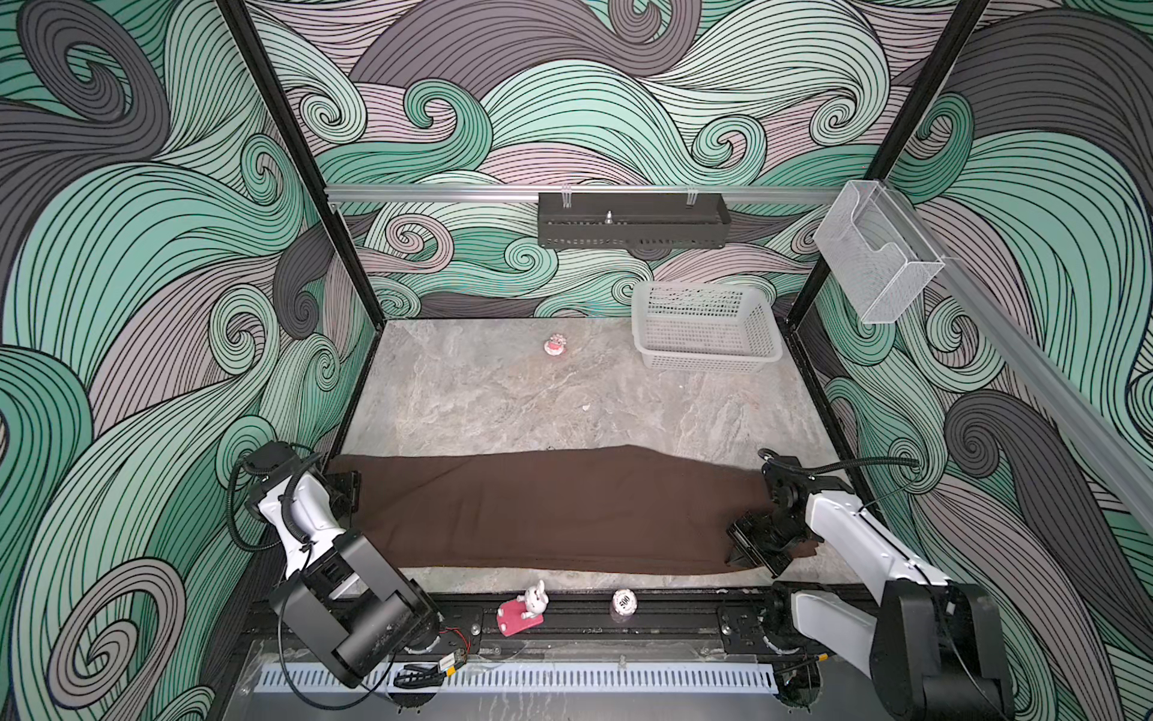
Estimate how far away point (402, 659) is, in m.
0.720
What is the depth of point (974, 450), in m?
0.736
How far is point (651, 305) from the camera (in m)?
1.242
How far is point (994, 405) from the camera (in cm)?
70.0
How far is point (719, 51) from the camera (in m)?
0.797
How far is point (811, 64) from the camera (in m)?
0.802
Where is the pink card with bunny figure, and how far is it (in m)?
(519, 614), 0.725 m
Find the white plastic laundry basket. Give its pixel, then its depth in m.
(678, 326), 1.230 m
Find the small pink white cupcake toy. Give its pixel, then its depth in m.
(556, 346), 1.147 m
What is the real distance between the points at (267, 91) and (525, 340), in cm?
74.8
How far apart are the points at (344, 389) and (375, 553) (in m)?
0.779
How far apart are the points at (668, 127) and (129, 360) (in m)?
0.964
